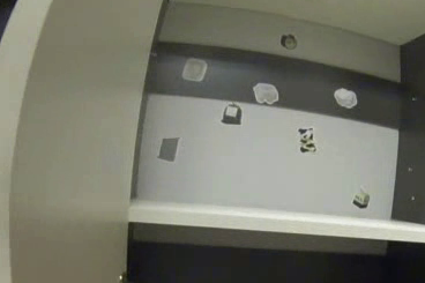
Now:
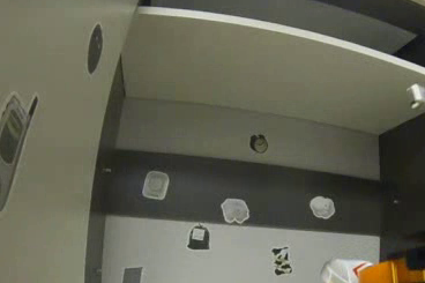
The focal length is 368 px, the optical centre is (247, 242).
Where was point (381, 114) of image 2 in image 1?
[402, 27]
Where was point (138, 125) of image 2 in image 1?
[179, 22]
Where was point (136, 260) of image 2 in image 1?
[173, 132]
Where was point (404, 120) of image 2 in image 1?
[422, 33]
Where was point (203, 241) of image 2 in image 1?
[236, 118]
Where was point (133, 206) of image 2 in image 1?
[173, 86]
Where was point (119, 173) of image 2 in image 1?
[161, 59]
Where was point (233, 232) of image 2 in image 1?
[263, 111]
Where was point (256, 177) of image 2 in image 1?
[286, 68]
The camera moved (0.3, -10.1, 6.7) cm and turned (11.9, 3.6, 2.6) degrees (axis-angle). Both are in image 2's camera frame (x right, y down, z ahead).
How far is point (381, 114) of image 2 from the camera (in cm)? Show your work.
In image 1: (402, 27)
Lens distortion: too large to triangulate
Depth by eye ≈ 54.4 cm
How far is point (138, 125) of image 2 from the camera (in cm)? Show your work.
In image 1: (179, 22)
Lens distortion: too large to triangulate
Depth by eye ≈ 52.1 cm
